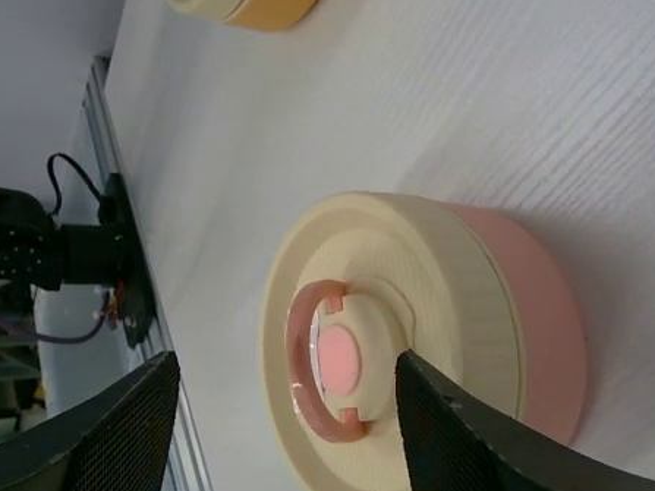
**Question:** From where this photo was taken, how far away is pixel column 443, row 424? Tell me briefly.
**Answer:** It's about 9.9 cm away.

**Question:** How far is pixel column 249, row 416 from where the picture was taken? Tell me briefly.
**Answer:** Roughly 37.8 cm.

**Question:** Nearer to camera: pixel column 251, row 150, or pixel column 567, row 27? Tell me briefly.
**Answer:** Should be pixel column 567, row 27.

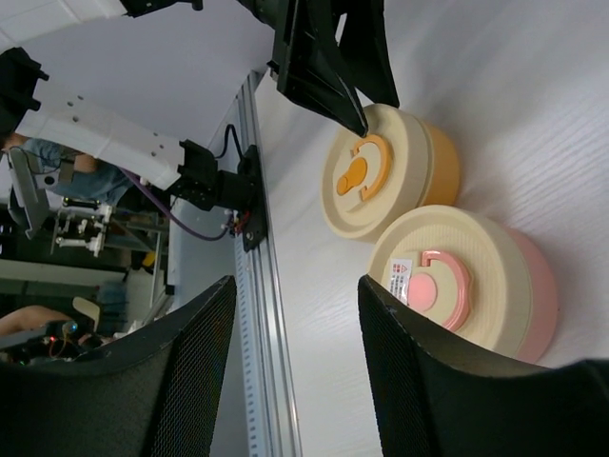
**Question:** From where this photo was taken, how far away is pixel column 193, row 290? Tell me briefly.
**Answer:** It's about 84.6 cm away.

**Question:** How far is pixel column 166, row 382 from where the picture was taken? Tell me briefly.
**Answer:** Roughly 7.2 cm.

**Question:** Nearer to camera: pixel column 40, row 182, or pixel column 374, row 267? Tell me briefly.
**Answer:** Should be pixel column 374, row 267.

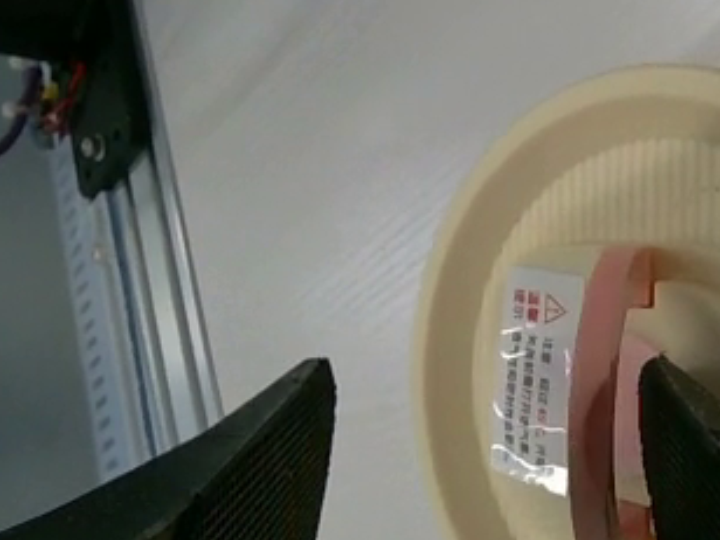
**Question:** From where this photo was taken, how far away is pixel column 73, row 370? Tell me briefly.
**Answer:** It's about 53.3 cm away.

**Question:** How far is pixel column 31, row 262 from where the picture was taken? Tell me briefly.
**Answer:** Roughly 59.2 cm.

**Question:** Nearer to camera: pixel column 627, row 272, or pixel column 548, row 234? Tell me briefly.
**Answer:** Should be pixel column 627, row 272.

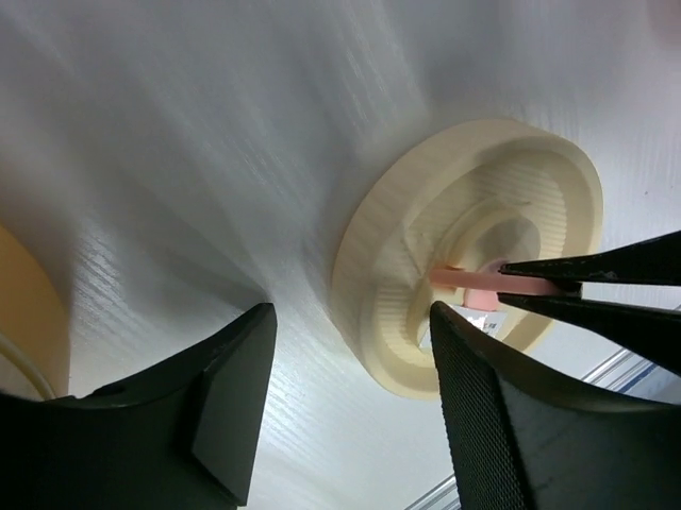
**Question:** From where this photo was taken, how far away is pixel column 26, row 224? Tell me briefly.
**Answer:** It's about 10.2 cm away.

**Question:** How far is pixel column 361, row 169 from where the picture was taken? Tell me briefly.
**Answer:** Roughly 13.3 cm.

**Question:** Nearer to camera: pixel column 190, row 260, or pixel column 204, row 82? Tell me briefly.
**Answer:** Should be pixel column 204, row 82.

